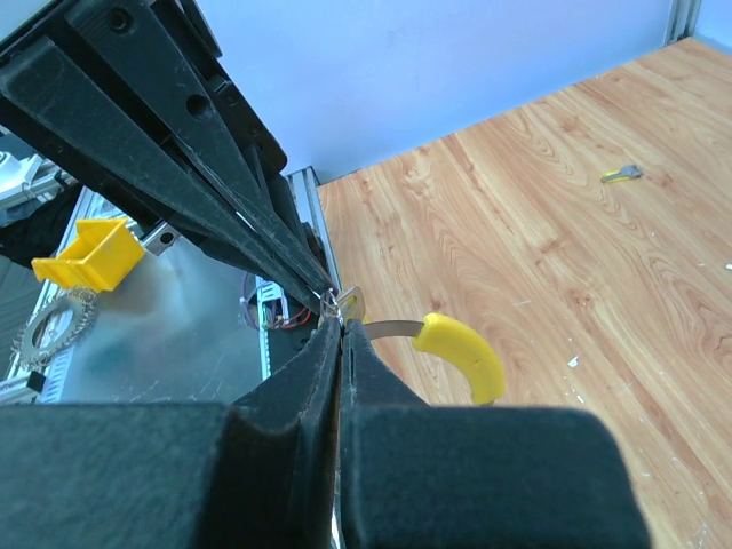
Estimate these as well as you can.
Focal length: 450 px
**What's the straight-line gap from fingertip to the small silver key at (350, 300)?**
0.023 m

